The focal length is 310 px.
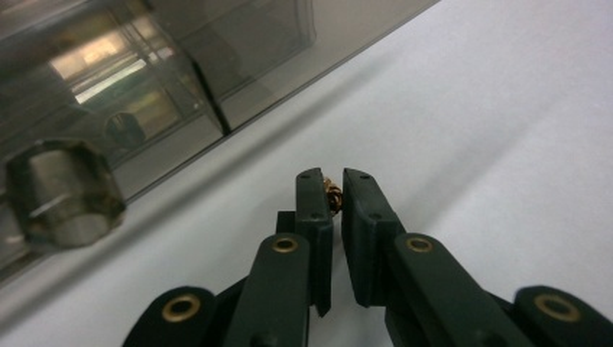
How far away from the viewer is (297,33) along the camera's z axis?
0.540ft

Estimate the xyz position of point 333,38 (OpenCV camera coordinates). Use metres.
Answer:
(0.016, -0.078, 0.180)

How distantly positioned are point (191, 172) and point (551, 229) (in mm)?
142

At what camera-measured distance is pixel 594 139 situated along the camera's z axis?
0.12m

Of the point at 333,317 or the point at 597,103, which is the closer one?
the point at 333,317

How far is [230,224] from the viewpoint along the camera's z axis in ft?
0.41

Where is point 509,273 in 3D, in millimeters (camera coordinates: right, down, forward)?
(67, 33, 102)

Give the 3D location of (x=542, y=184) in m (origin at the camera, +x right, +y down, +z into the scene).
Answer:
(0.090, 0.004, 0.117)

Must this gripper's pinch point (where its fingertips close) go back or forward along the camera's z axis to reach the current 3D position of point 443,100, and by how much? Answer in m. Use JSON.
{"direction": "forward", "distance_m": 0.033}

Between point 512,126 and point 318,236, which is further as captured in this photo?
point 512,126

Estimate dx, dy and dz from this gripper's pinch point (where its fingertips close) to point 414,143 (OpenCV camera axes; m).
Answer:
(0.036, -0.019, 0.022)

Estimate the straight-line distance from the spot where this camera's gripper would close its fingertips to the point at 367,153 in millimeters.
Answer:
31

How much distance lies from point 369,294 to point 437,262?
0.02 meters

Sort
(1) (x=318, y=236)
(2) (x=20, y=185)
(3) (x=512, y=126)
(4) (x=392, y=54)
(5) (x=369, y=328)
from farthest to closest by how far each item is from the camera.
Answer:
(4) (x=392, y=54), (3) (x=512, y=126), (5) (x=369, y=328), (1) (x=318, y=236), (2) (x=20, y=185)

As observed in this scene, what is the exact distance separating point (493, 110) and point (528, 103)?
1.6 centimetres

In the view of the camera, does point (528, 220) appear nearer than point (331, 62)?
Yes

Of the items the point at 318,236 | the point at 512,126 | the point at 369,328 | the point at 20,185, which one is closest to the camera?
the point at 20,185

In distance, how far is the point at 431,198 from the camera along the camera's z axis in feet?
0.39

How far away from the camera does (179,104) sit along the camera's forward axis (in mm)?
147

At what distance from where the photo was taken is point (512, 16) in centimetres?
17.1

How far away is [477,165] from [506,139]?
0.063 feet

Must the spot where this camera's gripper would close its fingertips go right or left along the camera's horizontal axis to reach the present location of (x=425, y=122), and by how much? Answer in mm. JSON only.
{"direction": "right", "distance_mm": 43}

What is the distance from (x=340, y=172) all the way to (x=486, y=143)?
0.06 metres

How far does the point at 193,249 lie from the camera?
0.12 m

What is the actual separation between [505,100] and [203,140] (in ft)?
0.46

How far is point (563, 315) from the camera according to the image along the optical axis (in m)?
0.05

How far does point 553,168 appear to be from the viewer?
120 mm
